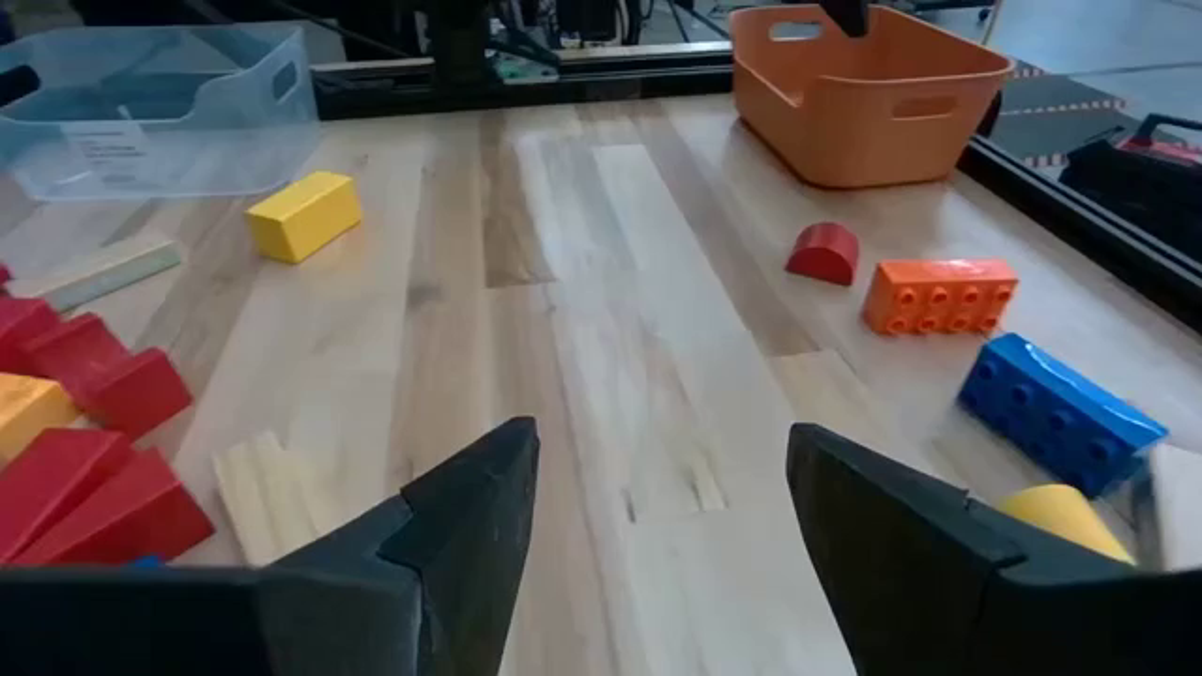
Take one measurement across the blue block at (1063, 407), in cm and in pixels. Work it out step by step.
Physical span ≈ 3.7 cm
Edges: (1031, 459), (1082, 378)
Span in pixels = √((1082 - 1031)² + (459 - 378)²) = 96 px
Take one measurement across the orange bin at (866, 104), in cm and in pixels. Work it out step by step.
Physical span ≈ 19.0 cm
Edges: (735, 96), (992, 96)
Span in pixels = 992 - 735 = 257 px
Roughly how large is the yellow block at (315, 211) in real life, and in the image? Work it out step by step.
Physical span ≈ 6.4 cm
Edges: (258, 243), (353, 191)
Span in pixels = √((353 - 258)² + (243 - 191)²) = 108 px
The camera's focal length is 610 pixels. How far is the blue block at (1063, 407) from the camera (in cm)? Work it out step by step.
Depth = focal length × physical span / span in pixels = 610 × 3.7 / 96 = 23.5 cm
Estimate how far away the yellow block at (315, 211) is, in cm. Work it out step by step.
Depth = focal length × physical span / span in pixels = 610 × 6.4 / 108 = 36.1 cm
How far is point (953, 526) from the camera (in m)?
0.067
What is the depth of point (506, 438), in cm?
9.7
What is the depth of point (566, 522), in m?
0.227
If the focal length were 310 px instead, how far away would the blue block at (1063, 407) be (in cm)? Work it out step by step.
Depth = focal length × physical span / span in pixels = 310 × 3.7 / 96 = 11.9 cm
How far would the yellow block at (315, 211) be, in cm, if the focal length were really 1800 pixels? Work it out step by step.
Depth = focal length × physical span / span in pixels = 1800 × 6.4 / 108 = 106.7 cm
